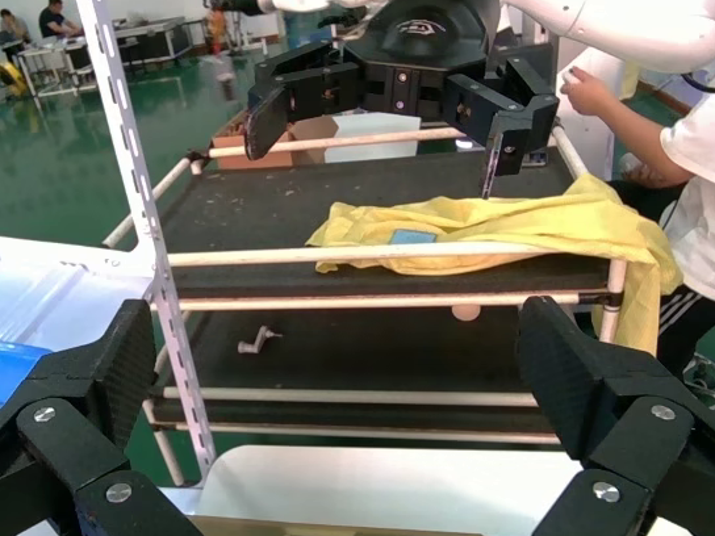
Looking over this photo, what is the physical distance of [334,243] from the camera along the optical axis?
126.0 cm

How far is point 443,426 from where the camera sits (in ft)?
3.99

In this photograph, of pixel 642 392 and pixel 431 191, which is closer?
pixel 642 392

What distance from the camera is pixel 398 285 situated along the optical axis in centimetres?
116.9

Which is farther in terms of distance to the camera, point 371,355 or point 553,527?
point 371,355

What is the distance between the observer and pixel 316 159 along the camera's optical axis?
183.1 centimetres

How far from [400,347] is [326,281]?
33.1cm

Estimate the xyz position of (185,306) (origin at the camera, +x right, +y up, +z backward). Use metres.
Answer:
(-0.371, -0.084, -1.203)

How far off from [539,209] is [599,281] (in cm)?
19.0

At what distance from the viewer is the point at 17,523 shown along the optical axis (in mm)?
95

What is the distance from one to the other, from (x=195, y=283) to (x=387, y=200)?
0.55 meters

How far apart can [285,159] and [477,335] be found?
0.80 metres

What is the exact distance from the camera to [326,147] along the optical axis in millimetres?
1729

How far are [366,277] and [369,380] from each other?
0.883 ft

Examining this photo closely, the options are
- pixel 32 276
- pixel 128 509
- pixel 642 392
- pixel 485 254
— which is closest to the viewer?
pixel 128 509

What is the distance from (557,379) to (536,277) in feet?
3.48

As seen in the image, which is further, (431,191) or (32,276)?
(431,191)

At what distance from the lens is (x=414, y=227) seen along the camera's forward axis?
4.188ft

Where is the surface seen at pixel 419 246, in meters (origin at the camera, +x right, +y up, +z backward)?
(0.119, 0.042, -1.146)

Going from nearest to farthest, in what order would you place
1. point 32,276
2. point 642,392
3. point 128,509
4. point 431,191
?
1. point 128,509
2. point 642,392
3. point 32,276
4. point 431,191

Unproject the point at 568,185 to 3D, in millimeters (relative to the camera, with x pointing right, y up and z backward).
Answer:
(495, 194, -1416)

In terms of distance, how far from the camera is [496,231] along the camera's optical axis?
3.943 ft

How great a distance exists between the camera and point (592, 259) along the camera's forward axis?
1191 mm
